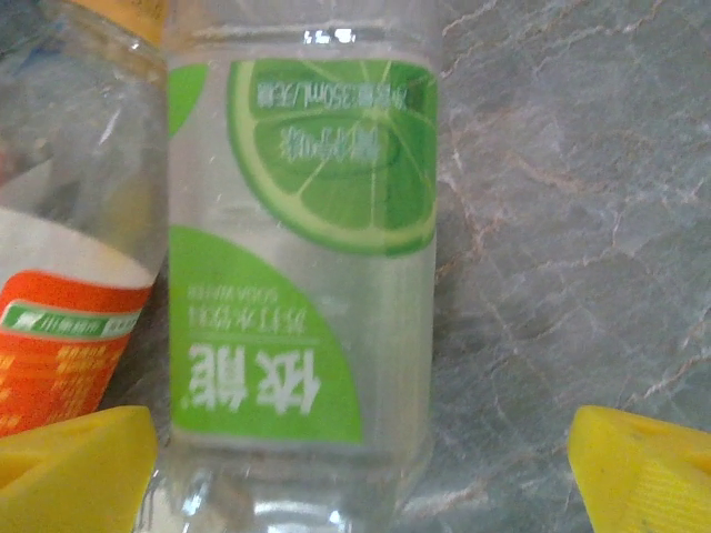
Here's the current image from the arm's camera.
(1) If a reach ended at the green-labelled bottle seen at [300, 278] instead of the orange-labelled bottle seen at [56, 322], which way must the arm go to fix it, left or right?
Solution: Left.
(2) Looking from the camera, where would a wedge on the orange-labelled bottle seen at [56, 322] stop it from drifting sideways into the green-labelled bottle seen at [300, 278], left or right?
Solution: Right.
